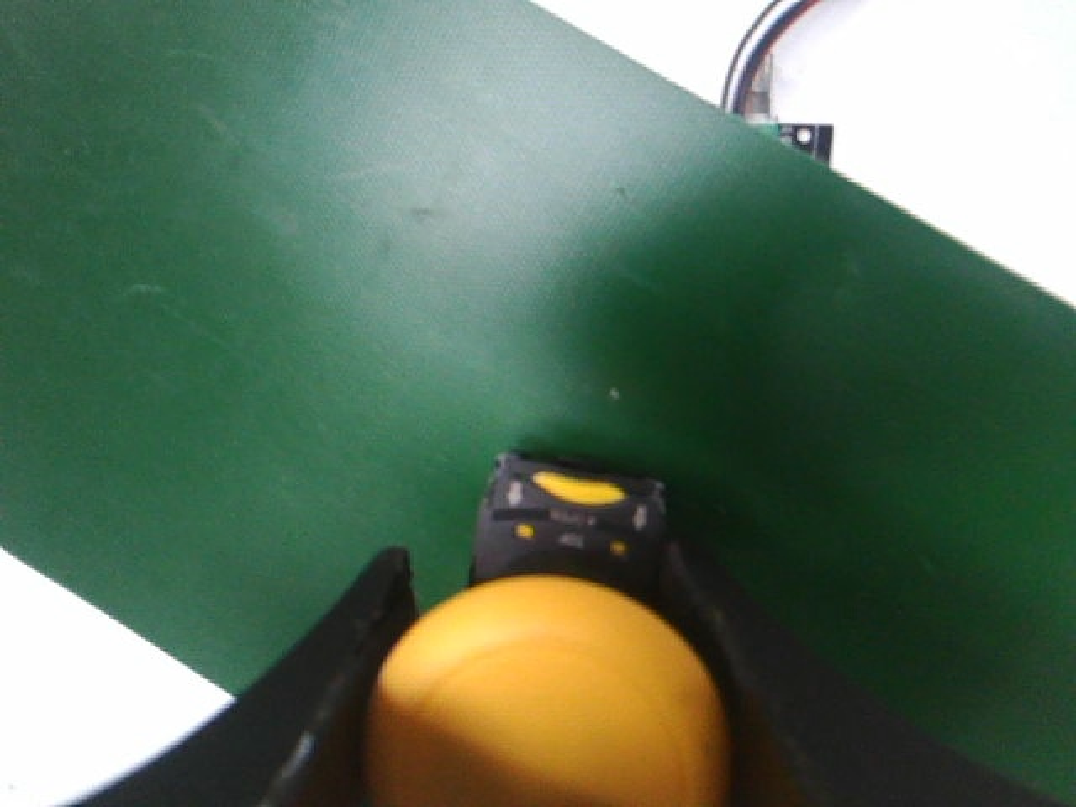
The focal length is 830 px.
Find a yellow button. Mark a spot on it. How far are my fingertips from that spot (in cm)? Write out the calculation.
Where the fingertips would meet: at (554, 611), depth ≈ 11.7 cm
Yellow button: at (577, 491), depth ≈ 11.1 cm
Forward = object depth - fingertip depth = 11.1 - 11.7 = -0.6 cm
Right of the fingertips ≈ 0.3 cm
Down from the fingertips ≈ -1.8 cm
Straight-line distance = sqrt(forward^2 + right^2 + down^2) = sqrt((-0.6)^2 + 0.3^2 + (-1.8)^2) = 1.9 cm
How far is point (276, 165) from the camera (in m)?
0.157
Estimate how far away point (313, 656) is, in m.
0.084
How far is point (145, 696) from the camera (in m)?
0.260
